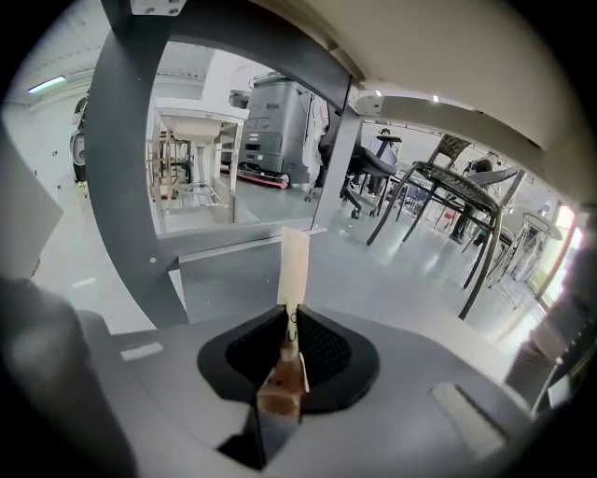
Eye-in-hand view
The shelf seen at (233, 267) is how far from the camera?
16.2 centimeters, roughly.
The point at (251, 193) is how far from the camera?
93.9 centimeters, roughly.
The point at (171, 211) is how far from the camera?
61.0 centimeters, roughly.
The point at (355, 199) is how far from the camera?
96.5 centimeters, roughly.
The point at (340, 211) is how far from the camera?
101.4 centimeters, roughly.
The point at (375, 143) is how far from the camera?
110.7 centimeters, roughly.
